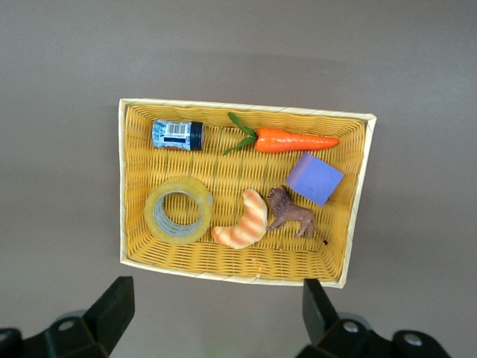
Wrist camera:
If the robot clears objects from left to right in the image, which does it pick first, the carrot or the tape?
the tape
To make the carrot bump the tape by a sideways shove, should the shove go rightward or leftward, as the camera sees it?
leftward
